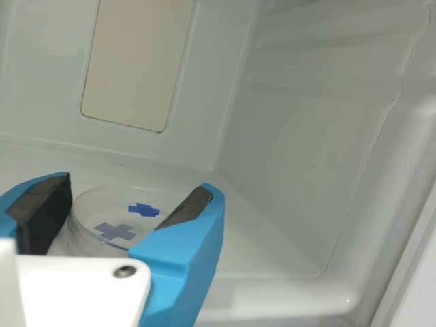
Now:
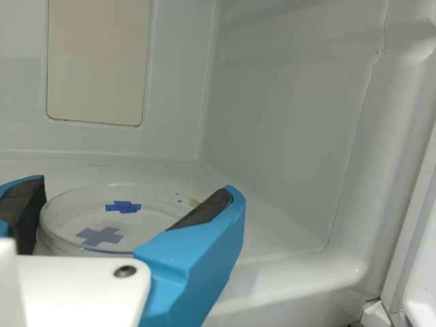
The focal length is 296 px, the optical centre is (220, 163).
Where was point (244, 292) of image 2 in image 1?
[237, 304]
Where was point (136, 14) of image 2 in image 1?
[175, 30]
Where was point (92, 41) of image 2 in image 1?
[132, 50]
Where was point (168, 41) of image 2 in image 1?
[200, 58]
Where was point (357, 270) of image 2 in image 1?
[348, 301]
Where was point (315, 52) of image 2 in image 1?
[335, 89]
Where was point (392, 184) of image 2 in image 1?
[391, 225]
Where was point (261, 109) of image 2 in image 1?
[278, 133]
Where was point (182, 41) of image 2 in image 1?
[214, 59]
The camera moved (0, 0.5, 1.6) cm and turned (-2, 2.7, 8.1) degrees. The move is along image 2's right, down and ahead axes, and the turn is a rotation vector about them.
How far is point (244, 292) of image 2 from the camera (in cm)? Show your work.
Same point in image 1: (237, 304)
Lens distortion: small
Without the rotation = (237, 304) rotated by (2, -2.7, -8.1) degrees = (242, 288)
Shift in y = 288 - 292 = -4 px, too small to triangulate
Depth: about 15.0 cm
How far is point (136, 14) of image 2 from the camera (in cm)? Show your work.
Same point in image 1: (175, 30)
Lens distortion: small
Without the rotation = (175, 30) rotated by (2, -2.7, -8.1) degrees = (140, 25)
Shift in y = 25 - 14 = 11 px
Pixels from centre = 25 - 163 = -138 px
Depth = (focal length * move down - pixels from centre * move ahead) / shift = (296 * 0.5 - (-138) * 1.6) / 11 = (148 - (-220.8)) / 11 = 368.8 / 11 = 33.5 cm
